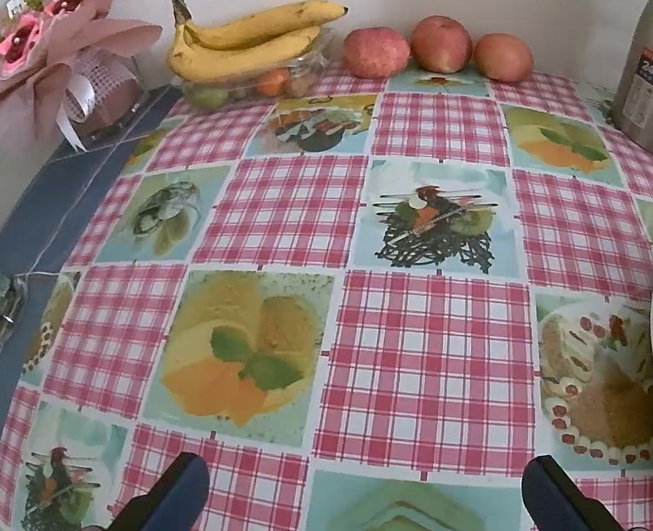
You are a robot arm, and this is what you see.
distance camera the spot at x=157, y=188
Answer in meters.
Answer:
0.354 m
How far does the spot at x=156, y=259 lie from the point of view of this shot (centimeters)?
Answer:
29.1 cm
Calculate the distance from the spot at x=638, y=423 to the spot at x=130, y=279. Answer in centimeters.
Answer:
38.2 cm
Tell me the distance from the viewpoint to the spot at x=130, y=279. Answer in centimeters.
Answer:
28.4 cm
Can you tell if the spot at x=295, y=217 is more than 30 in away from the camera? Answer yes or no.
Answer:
no
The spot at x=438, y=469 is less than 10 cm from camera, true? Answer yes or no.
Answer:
no
